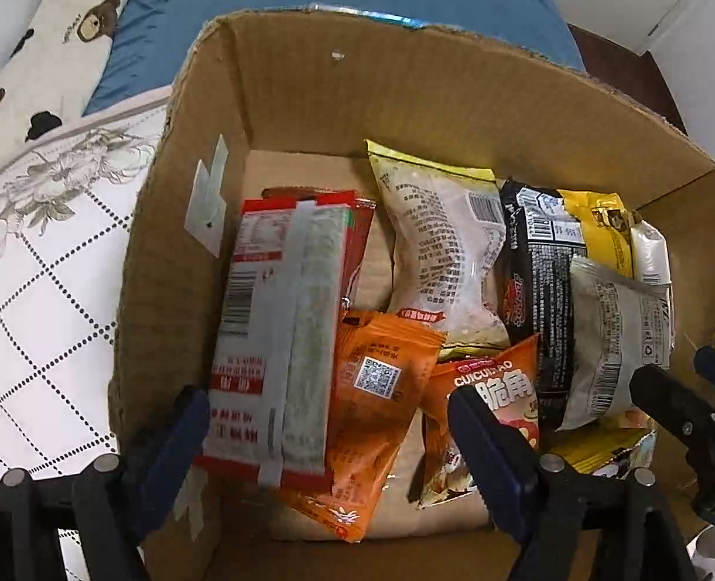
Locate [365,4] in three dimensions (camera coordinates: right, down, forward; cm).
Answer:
(3.3, -59.4, 58.2)

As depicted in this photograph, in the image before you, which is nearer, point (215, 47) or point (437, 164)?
point (215, 47)

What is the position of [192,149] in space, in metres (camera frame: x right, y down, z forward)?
(-0.058, -0.051, 0.114)

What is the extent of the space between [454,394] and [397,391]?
44 millimetres

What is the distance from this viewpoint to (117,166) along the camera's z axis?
0.186 meters

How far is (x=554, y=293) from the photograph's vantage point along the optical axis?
0.585ft

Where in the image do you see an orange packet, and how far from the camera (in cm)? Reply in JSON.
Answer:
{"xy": [371, 397], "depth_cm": 14.5}

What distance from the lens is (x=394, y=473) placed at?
7.07 inches

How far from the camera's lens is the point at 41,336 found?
0.508 ft

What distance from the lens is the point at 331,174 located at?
0.197 metres

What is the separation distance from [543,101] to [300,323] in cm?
15.4

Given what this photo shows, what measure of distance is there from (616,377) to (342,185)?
179 millimetres

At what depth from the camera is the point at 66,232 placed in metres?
0.167

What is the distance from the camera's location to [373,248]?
19.4 cm

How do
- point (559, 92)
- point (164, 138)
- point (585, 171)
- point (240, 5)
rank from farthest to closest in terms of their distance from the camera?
point (240, 5)
point (585, 171)
point (559, 92)
point (164, 138)

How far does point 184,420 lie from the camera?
89 mm

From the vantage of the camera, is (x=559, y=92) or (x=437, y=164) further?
(x=437, y=164)

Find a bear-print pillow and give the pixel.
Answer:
(61,28)

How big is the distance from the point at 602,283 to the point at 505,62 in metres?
0.117

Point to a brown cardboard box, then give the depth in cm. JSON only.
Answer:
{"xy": [418, 86], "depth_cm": 14.2}
